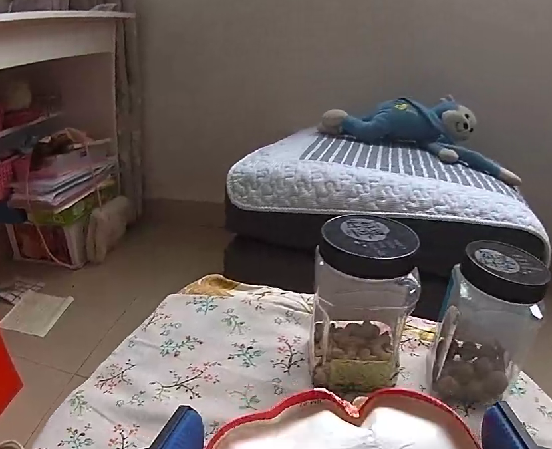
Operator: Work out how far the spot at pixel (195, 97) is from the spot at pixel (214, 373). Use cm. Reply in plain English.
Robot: The spot at pixel (214, 373) lies at a distance from the spot at pixel (195, 97) of about 104.9 centimetres.
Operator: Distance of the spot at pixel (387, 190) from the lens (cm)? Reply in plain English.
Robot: The spot at pixel (387, 190) sits 65.2 centimetres from the camera.
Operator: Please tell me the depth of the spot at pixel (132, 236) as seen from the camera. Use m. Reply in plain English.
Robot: The spot at pixel (132, 236) is at a depth of 1.356 metres.
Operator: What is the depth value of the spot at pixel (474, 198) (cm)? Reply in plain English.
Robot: Looking through the camera, the spot at pixel (474, 198) is about 62.1 centimetres away.
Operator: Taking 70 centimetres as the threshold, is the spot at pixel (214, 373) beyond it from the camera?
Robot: No.
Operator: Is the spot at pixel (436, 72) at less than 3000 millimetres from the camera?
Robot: Yes.
